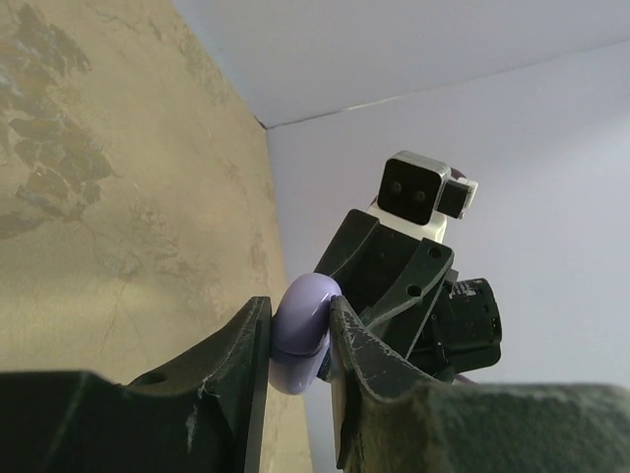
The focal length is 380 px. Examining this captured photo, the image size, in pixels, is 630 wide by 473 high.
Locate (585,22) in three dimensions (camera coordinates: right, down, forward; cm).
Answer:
(48.5, -39.7, 69.2)

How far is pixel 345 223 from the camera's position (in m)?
0.254

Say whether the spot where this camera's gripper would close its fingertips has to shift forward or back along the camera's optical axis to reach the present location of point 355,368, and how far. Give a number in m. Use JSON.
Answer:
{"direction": "back", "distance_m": 0.069}

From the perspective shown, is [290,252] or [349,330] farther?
[290,252]

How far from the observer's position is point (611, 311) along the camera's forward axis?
68.4 centimetres

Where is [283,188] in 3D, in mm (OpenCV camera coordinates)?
(-78, -110, 831)

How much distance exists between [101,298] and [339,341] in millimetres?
234

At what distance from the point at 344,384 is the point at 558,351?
768 millimetres

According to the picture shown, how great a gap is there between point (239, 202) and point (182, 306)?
0.248m

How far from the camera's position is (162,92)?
411 mm

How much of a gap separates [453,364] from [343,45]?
0.551 metres

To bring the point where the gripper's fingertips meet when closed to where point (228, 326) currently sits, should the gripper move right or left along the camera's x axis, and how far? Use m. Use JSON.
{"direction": "left", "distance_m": 0.017}

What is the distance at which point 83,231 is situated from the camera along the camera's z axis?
0.263 meters

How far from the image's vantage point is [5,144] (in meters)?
0.218

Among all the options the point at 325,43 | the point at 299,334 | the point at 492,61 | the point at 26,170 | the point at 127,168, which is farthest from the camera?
the point at 492,61

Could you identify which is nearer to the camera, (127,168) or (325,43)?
(127,168)

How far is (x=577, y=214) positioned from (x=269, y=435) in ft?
2.215

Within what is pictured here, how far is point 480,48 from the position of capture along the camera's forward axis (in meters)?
0.718

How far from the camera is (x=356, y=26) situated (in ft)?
1.991

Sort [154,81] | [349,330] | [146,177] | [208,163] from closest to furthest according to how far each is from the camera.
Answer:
[349,330]
[146,177]
[154,81]
[208,163]

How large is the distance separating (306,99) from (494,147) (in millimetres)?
396

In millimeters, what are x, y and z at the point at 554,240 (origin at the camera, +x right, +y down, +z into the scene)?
(446, 2, 721)

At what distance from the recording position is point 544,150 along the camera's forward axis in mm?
757

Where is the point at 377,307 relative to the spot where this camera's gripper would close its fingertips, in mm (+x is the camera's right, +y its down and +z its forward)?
(38, 10, 48)

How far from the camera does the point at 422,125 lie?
80.8cm

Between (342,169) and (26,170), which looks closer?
(26,170)

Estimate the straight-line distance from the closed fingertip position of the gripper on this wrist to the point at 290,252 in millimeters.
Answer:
652
